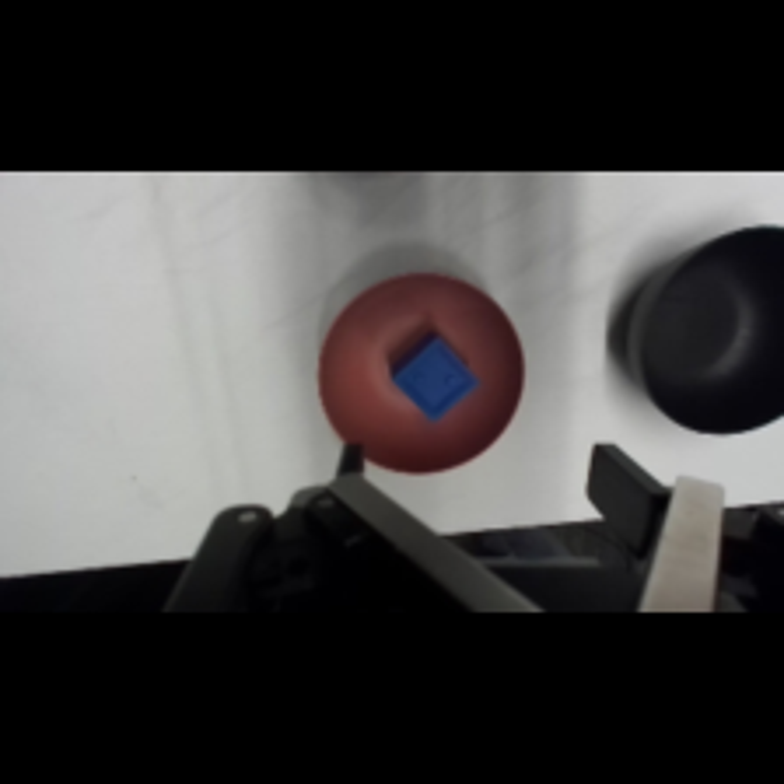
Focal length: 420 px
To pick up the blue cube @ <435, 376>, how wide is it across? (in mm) Approx. 53mm.
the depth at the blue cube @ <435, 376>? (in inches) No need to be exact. Approx. 15in.
